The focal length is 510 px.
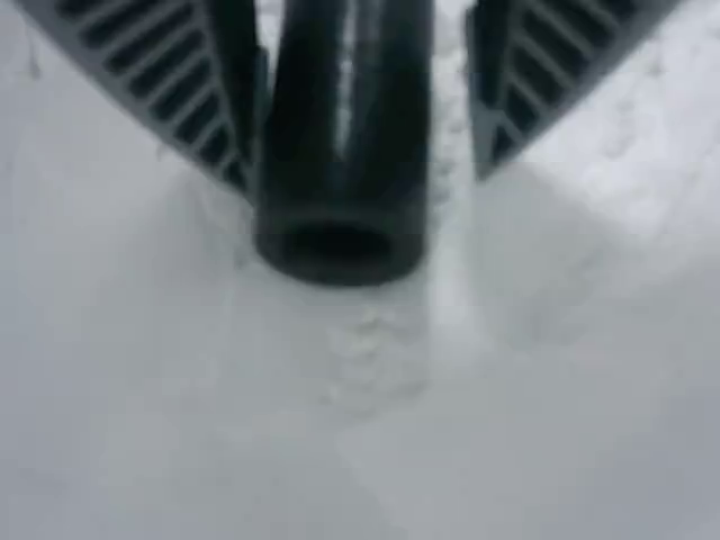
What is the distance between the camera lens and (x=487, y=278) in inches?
4.64

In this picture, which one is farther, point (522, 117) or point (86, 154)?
point (86, 154)

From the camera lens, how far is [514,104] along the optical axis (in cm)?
7.9

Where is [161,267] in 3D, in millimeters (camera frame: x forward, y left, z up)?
(126, 47, -1)

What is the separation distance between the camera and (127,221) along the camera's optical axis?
12.2 centimetres

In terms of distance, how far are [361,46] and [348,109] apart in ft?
0.04

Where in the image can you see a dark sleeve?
[336, 156]

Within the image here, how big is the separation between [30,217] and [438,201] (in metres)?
0.10

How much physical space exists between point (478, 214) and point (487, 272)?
1.4 cm

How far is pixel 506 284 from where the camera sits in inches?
4.64

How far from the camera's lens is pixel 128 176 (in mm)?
117

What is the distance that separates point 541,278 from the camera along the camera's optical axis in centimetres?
11.6

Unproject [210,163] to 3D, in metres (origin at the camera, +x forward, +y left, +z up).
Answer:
(0.087, 0.024, 0.017)

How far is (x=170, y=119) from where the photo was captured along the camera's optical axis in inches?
2.98

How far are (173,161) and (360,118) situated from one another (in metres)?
0.05

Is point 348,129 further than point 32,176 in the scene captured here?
No

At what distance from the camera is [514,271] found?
0.12 meters
